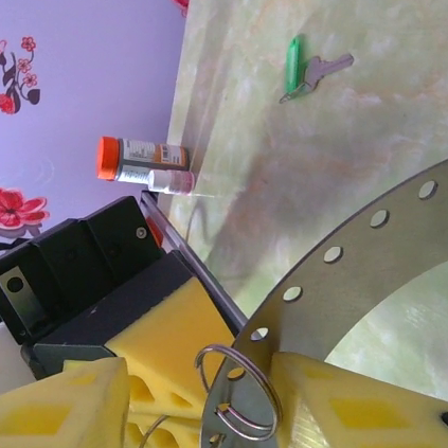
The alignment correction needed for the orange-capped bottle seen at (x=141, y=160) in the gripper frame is 62 mm left and 77 mm down.
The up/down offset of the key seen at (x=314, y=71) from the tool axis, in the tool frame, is 42 mm up.
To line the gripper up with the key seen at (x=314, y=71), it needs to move 85 mm right.
